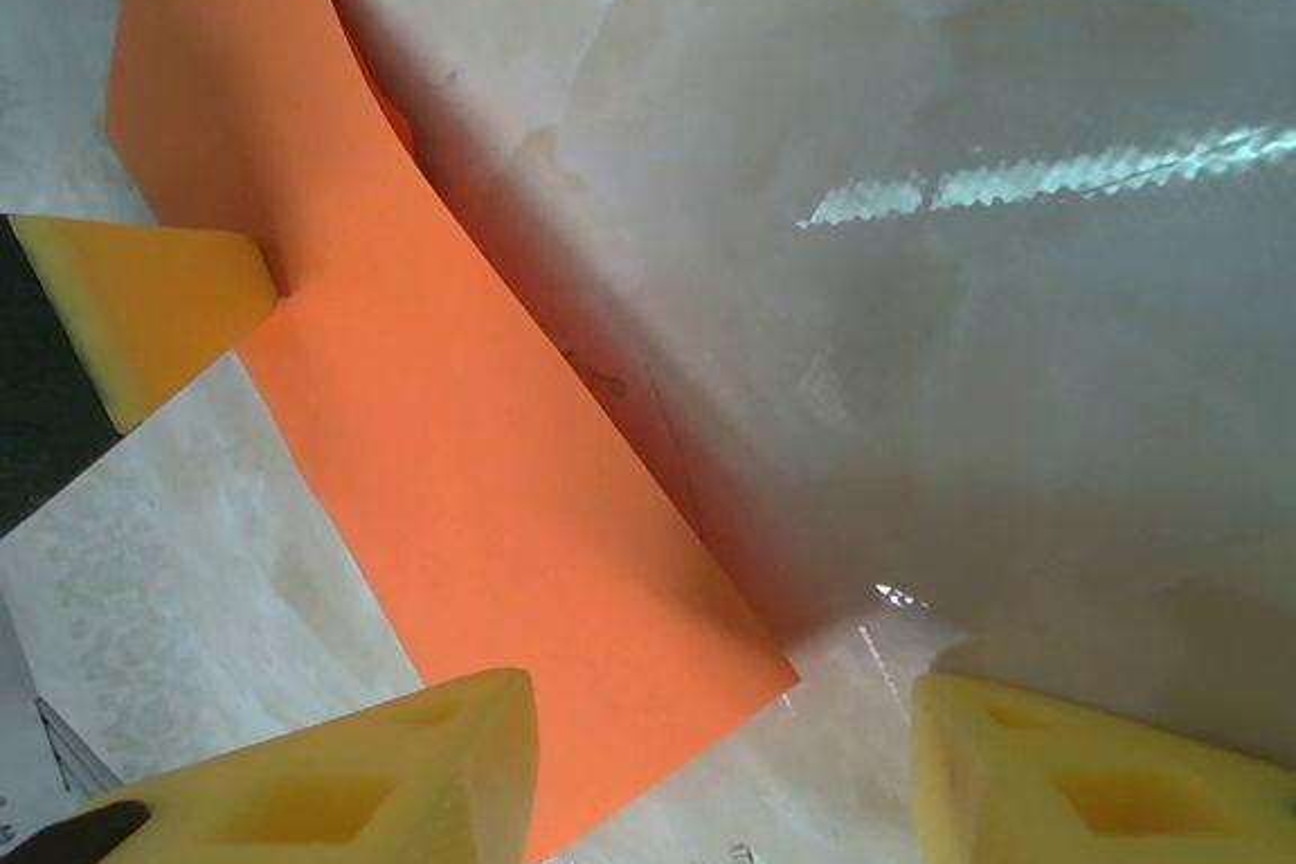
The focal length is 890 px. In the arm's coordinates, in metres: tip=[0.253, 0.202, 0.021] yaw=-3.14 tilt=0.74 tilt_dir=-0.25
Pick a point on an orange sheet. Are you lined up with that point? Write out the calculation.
Orange sheet: at (518, 541)
Where the gripper would land if lowered straight down: (797, 658)
Offset right in the picture ≈ -0.051 m
Offset up in the picture ≈ -0.001 m
Picture right, in the arm's axes = (cos(yaw), sin(yaw)) = (cos(-3.14), sin(-3.14)) = (-1.000, -0.002)
Picture up, in the arm's axes = (-sin(yaw), cos(yaw)) = (0.002, -1.000)
Move = offset right × picture right + offset up × picture up = -0.051 × (-1.000, -0.002) + (-0.001) × (0.002, -1.000) = (0.051, 0.001) m
Goal = tip + move = (0.253, 0.202) + (0.051, 0.001) = (0.304, 0.203) m
Distance to move = √(0.051² + 0.001²) = 0.051 m
Lined up (within 0.02 m)? 0.051 ≥ 0.02, so no
